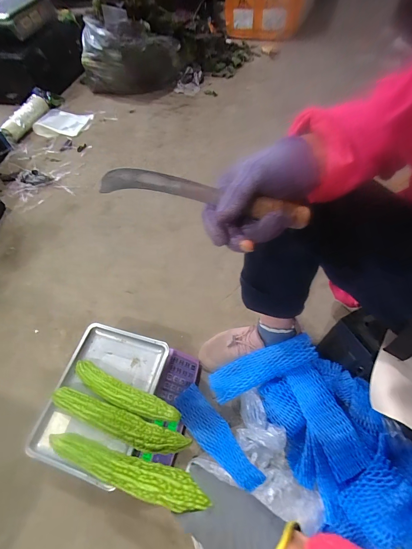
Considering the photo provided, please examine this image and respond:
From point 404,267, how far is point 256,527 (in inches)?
15.10

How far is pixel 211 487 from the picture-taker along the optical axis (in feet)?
1.15

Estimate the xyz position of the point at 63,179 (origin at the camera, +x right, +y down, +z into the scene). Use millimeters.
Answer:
(-547, -365, 1037)

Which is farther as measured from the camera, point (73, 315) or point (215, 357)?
point (73, 315)

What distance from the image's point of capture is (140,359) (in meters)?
0.59

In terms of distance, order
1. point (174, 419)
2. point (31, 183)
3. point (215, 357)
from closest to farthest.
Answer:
point (174, 419) < point (215, 357) < point (31, 183)

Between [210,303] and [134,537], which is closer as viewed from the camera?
[134,537]

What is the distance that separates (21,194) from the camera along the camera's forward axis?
1.00 meters

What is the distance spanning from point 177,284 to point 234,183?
0.59 metres

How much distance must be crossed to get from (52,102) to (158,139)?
502 mm

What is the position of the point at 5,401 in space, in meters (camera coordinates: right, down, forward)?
(-0.490, 0.310, 0.661)

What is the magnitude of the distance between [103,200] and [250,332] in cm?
72.1

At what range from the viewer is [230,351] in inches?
24.70

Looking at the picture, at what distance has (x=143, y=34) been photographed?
119.8cm

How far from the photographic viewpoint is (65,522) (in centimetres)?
53.4

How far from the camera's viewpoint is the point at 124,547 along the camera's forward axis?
50.1 centimetres

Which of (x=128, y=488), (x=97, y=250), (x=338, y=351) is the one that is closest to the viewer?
(x=128, y=488)

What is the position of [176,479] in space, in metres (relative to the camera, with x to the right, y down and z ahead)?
(-0.041, 0.282, 0.371)

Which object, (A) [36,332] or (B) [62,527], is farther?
(A) [36,332]

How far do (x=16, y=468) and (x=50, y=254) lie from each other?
567 mm

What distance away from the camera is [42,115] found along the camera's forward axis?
46.41 inches

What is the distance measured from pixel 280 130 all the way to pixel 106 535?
5.654ft

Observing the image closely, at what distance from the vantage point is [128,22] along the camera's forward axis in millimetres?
1081
